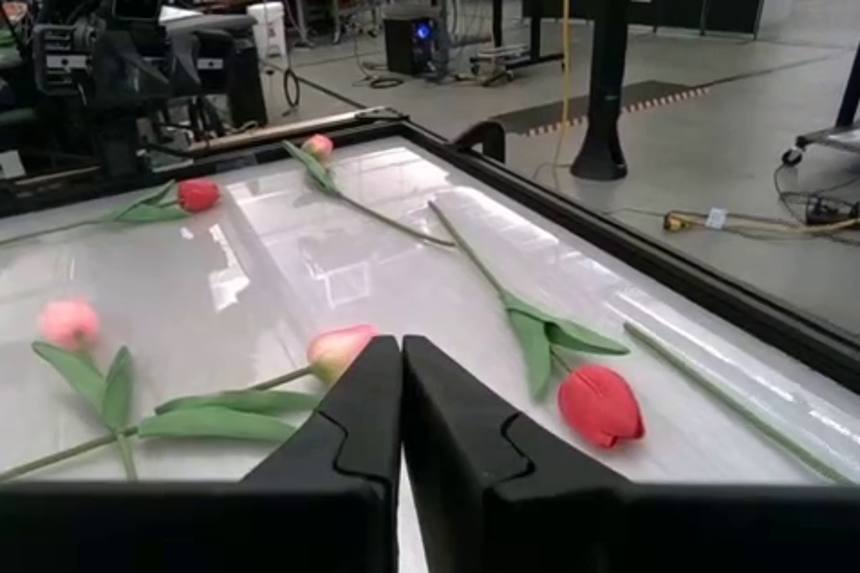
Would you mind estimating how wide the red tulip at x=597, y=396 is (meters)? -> Around 0.035 m across.
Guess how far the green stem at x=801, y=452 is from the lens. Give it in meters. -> Around 0.269 m.
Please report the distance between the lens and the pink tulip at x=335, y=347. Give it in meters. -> Around 0.338 m.
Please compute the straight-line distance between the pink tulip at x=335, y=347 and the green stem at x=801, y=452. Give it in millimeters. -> My estimate is 232 mm.
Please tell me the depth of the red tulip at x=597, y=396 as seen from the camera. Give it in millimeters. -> Roughly 292 mm.
